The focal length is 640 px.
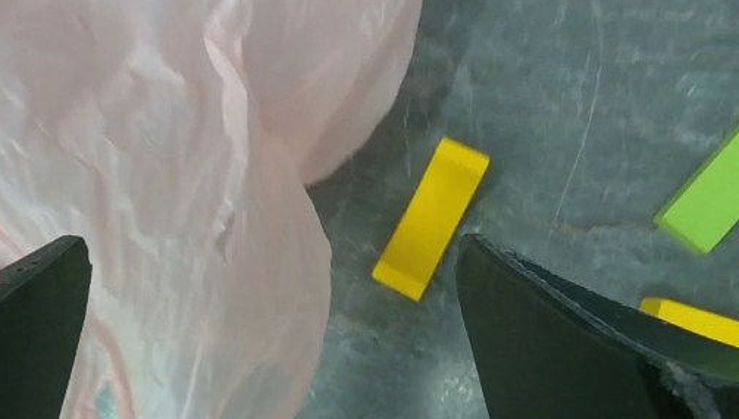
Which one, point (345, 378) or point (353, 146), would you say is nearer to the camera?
point (353, 146)

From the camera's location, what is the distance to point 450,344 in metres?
0.324

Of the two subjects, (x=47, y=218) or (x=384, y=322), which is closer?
(x=47, y=218)

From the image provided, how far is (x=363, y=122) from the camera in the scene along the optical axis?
28.5cm

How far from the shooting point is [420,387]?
32.2 centimetres

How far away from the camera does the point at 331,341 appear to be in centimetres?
32.6

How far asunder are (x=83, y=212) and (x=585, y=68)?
0.254m

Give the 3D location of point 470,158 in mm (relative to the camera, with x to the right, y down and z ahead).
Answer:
(47, -25, 309)

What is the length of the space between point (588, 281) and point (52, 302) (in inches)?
10.44

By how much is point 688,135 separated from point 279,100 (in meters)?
0.205

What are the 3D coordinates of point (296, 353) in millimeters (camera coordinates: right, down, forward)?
(-28, 53, 237)

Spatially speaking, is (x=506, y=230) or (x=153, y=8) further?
(x=506, y=230)

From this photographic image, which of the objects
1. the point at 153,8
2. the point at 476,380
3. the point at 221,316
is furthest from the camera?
the point at 476,380

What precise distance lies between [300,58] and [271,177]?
58 mm

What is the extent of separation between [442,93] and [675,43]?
0.116 metres

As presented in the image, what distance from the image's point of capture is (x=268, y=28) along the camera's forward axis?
0.796ft

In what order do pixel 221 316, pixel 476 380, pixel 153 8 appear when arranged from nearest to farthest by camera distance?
pixel 221 316 < pixel 153 8 < pixel 476 380

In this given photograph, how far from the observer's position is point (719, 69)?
0.334m

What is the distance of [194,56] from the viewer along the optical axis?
229mm

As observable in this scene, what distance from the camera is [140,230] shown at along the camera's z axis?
0.716 feet

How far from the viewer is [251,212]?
0.218m

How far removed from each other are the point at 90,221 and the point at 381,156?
6.35 inches

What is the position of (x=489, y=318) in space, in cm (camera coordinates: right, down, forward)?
(2.4, 2.2, 13.4)
